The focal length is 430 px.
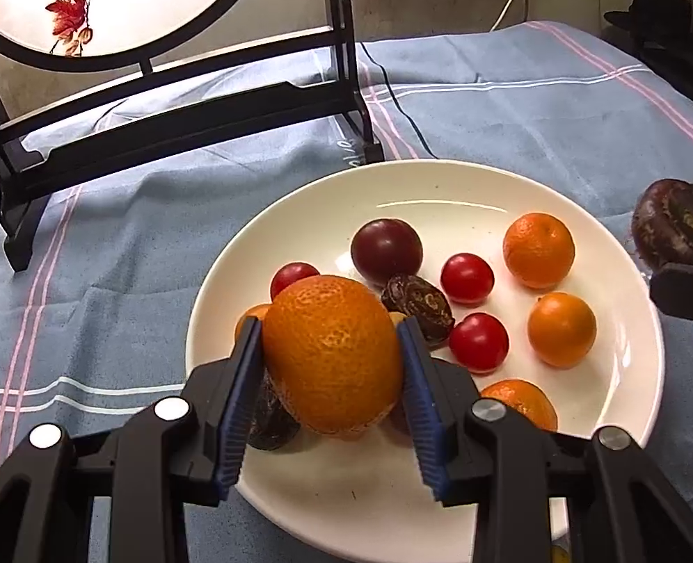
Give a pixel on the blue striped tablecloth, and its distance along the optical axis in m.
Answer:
(509,101), 0.416 m

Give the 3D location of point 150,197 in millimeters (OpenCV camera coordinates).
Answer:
(-171, -70, 341)

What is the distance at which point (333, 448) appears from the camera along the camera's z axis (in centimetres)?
19.6

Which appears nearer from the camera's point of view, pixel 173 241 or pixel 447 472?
pixel 447 472

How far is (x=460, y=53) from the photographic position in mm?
505

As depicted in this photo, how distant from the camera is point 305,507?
0.541 feet

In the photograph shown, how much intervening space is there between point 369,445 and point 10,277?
0.337m

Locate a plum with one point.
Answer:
[385, 251]

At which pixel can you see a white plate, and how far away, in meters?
(624, 323), 0.207 meters

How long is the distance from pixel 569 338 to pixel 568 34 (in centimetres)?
59.0

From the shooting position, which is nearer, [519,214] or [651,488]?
[651,488]

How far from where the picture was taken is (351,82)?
1.122 feet

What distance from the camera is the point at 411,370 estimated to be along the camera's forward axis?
0.333 ft

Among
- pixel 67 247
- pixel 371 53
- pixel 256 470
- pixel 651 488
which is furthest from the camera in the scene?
pixel 371 53

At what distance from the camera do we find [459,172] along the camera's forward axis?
11.34 inches

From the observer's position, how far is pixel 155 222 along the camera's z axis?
0.324 metres

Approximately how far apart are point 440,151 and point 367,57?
0.231 metres

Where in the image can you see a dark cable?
[405,115]

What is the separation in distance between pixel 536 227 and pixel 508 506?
20.0 cm

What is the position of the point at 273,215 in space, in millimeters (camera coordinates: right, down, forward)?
(-47, -43, 272)

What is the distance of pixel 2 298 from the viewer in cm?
28.0
